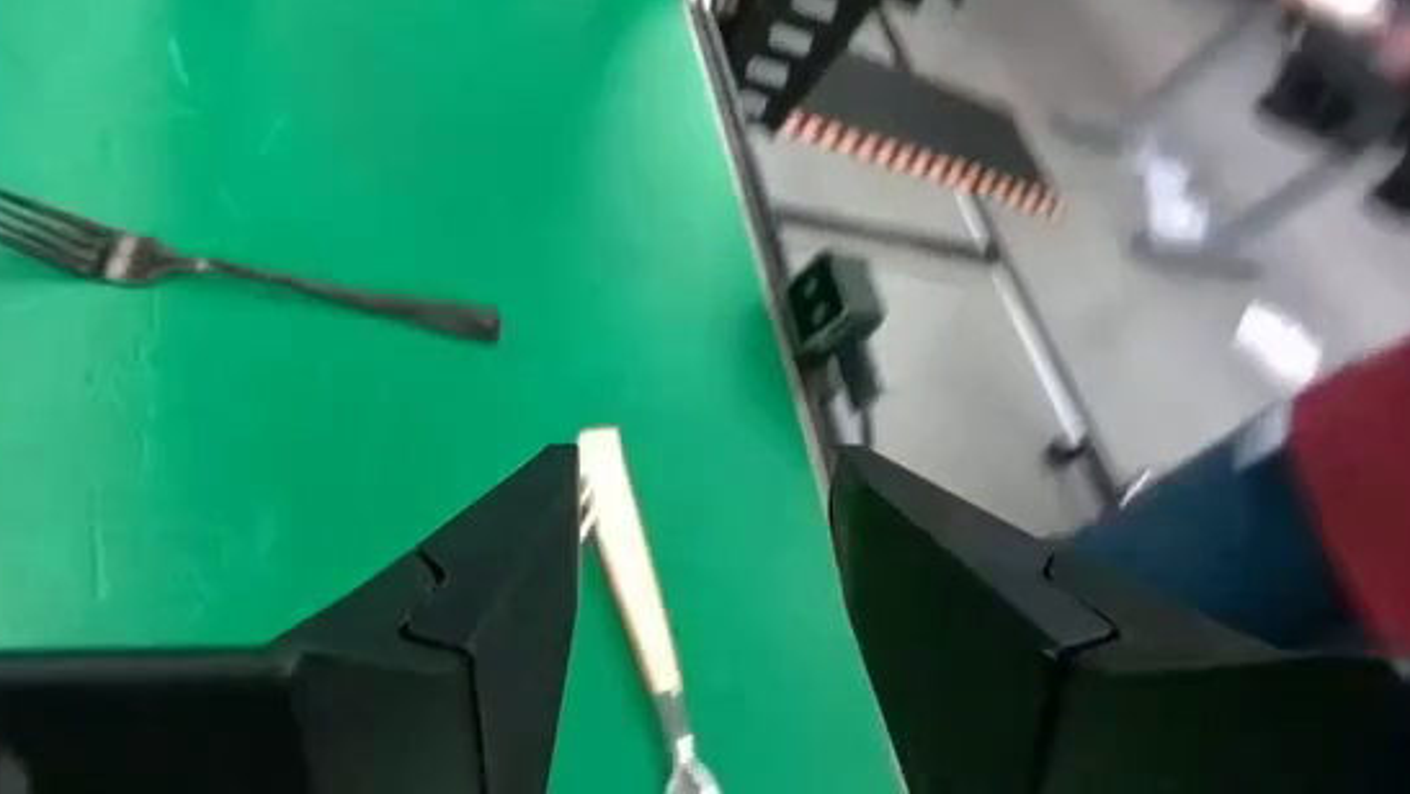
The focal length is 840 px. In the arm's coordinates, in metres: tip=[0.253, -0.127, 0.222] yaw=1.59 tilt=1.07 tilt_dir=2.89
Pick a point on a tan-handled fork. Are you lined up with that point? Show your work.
Tan-handled fork: pixel (612, 519)
Going straight down, the gripper lands at: (365, 776)
Error right in the image: about 0.080 m
Error up in the image: about 0.101 m
Image right, in the arm's axes = (cos(yaw), sin(yaw)) = (cos(1.59), sin(1.59)) = (-0.019, 1.000)
Image up, in the arm's axes = (-sin(yaw), cos(yaw)) = (-1.000, -0.019)
Move = error right * image right + error up * image up = 0.080 * (-0.019, 1.000) + 0.101 * (-1.000, -0.019) = (-0.103, 0.078) m
New position = tip + move = (0.253, -0.127) + (-0.103, 0.078) = (0.150, -0.049) m
Distance to move = sqrt((-0.103)^2 + 0.078^2) = 0.129 m
Lined up (within 0.02 m)? 0.129 >= 0.02, so no
